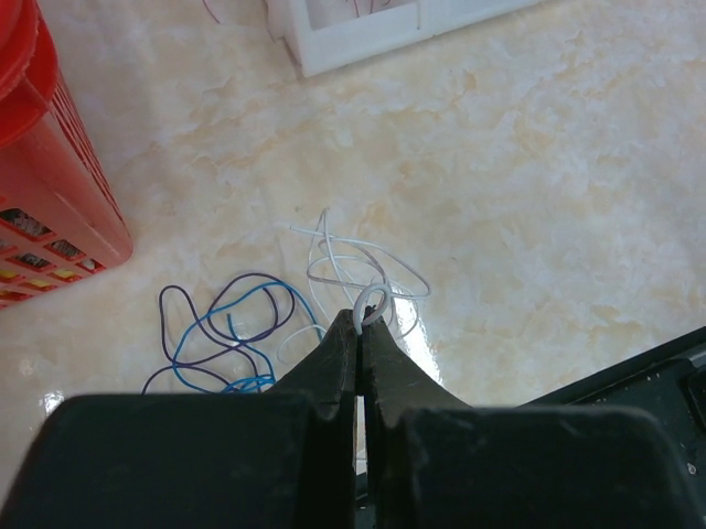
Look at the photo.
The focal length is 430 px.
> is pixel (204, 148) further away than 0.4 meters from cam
No
